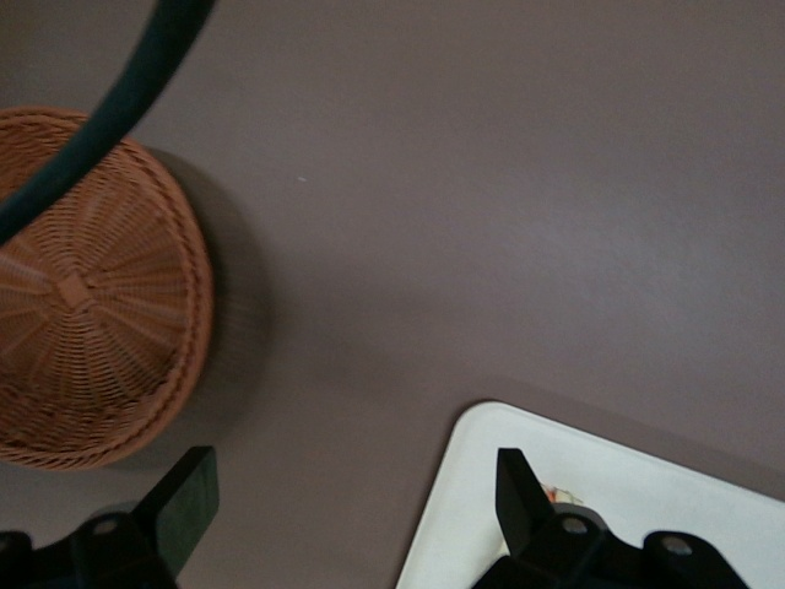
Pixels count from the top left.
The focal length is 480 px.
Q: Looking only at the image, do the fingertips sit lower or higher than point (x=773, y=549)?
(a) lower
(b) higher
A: b
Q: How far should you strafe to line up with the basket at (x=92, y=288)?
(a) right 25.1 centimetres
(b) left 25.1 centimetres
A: b
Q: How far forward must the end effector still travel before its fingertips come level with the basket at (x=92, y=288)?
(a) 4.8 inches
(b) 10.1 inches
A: b
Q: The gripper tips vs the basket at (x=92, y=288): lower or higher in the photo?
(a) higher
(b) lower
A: b
